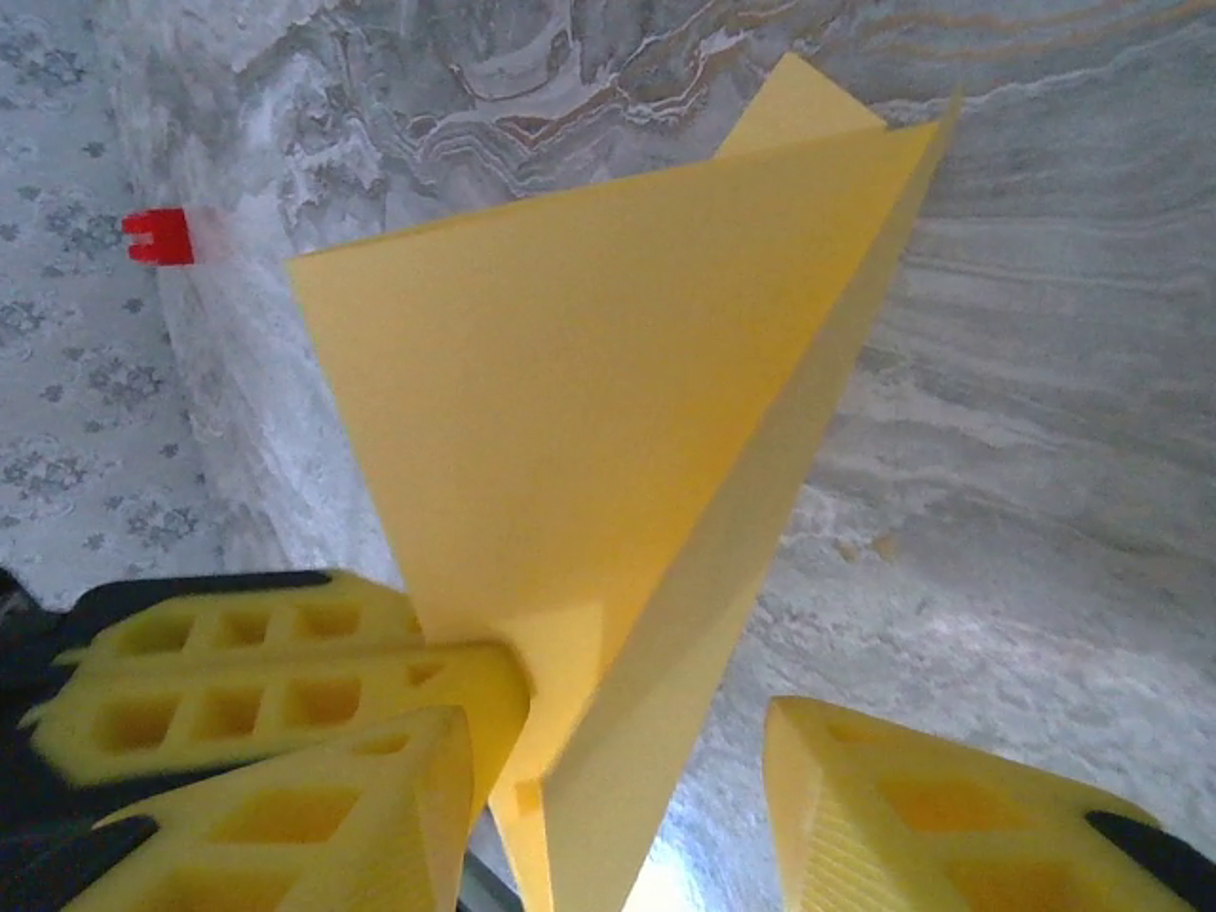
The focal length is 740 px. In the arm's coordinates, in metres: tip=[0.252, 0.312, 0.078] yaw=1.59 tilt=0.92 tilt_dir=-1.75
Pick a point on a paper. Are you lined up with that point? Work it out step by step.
Paper: at (589, 380)
Where the gripper would land if lowered straight down: (885, 596)
Gap right in the picture ≈ -0.010 m
Gap up in the picture ≈ 0.043 m
Picture right, in the arm's axes = (cos(yaw), sin(yaw)) = (cos(1.59), sin(1.59)) = (-0.019, 1.000)
Picture up, in the arm's axes = (-sin(yaw), cos(yaw)) = (-1.000, -0.019)
Move = gap right × picture right + gap up × picture up = -0.010 × (-0.019, 1.000) + 0.043 × (-1.000, -0.019) = (-0.043, -0.011) m
Target = tip + move = (0.252, 0.312) + (-0.043, -0.011) = (0.209, 0.301) m
Distance to move = √((-0.043)² + (-0.011)²) = 0.044 m
Lined up (within 0.02 m)? 0.044 ≥ 0.02, so no
